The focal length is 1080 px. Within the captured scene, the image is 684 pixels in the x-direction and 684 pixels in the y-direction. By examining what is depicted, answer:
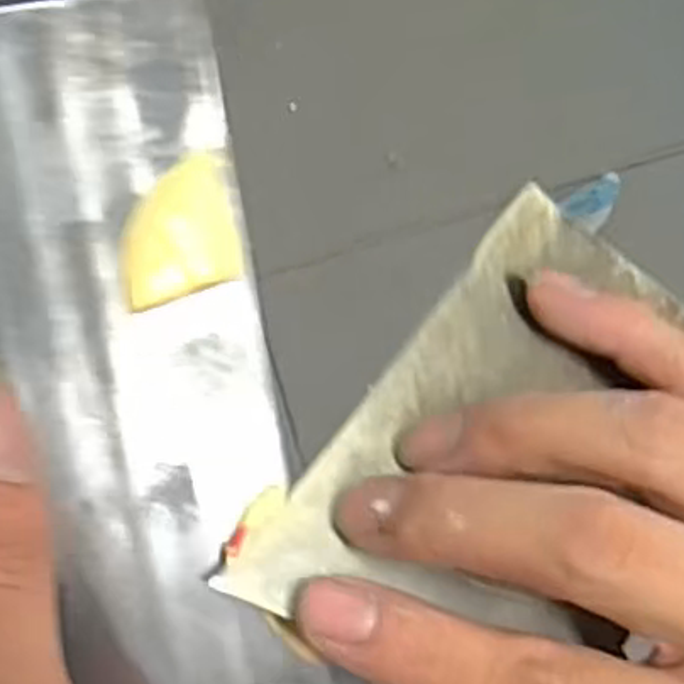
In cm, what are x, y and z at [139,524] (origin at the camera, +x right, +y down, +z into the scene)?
(-4.0, 3.6, 20.9)

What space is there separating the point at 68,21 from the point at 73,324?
0.057m

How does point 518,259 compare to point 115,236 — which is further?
point 518,259

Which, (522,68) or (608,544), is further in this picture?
(522,68)

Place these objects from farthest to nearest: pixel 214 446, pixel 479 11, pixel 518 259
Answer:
pixel 479 11 → pixel 518 259 → pixel 214 446

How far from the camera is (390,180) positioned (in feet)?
4.073

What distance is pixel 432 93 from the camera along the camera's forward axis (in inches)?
47.77

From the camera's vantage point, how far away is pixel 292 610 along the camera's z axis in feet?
0.696

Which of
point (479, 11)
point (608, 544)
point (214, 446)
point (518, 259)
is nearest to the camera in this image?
point (608, 544)

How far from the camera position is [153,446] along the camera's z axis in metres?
0.211

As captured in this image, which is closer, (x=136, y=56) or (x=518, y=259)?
(x=136, y=56)

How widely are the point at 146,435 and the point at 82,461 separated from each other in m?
0.013

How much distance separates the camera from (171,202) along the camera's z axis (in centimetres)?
21.1

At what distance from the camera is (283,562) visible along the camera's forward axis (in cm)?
21.5

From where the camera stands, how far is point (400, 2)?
3.901 feet

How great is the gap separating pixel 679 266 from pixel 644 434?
4.160 feet

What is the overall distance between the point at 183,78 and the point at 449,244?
1.051m

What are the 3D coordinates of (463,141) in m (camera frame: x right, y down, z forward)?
(0.132, -0.221, 1.220)

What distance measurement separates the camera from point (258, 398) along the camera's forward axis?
21.9 cm

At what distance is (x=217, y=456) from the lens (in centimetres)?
21.6

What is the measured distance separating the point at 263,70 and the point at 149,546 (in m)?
1.065

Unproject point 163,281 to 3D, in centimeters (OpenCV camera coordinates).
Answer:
(-3.5, -1.2, 21.0)
